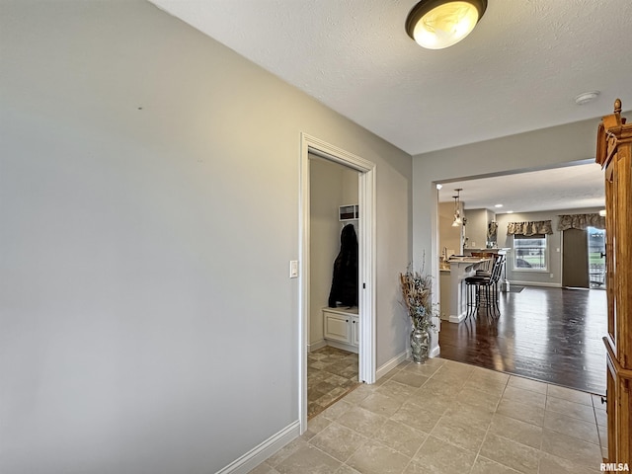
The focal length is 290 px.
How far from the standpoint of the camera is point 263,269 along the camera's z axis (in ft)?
5.96

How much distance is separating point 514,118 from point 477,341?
290 cm

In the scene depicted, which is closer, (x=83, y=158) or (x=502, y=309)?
(x=83, y=158)

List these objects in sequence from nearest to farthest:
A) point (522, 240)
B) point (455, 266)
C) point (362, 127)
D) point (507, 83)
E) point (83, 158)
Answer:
point (83, 158) < point (507, 83) < point (362, 127) < point (455, 266) < point (522, 240)

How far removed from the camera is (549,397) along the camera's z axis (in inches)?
99.3

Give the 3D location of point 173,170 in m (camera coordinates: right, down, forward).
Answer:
(-0.69, -0.32, 1.41)

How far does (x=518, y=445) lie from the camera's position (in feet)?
6.30

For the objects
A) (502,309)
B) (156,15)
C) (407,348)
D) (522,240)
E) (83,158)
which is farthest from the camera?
(522,240)

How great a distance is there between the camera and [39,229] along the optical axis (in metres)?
1.04

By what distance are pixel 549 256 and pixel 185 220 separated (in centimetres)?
1128

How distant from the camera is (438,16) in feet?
4.28

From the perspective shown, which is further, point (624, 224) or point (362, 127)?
point (362, 127)

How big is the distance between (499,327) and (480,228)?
5074mm

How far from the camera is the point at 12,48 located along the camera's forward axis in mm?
1006

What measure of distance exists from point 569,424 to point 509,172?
7.23 feet

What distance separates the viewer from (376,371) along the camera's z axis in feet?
9.34

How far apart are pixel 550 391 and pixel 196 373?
3025 mm

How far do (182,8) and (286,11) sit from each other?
0.49 m

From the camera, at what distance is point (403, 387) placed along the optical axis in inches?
106

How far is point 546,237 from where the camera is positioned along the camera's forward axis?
30.6 feet

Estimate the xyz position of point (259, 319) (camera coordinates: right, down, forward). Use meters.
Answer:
(-0.35, 0.51, 1.79)

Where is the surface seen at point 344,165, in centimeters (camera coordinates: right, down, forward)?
(25, -64, 260)

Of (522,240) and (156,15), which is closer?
(156,15)
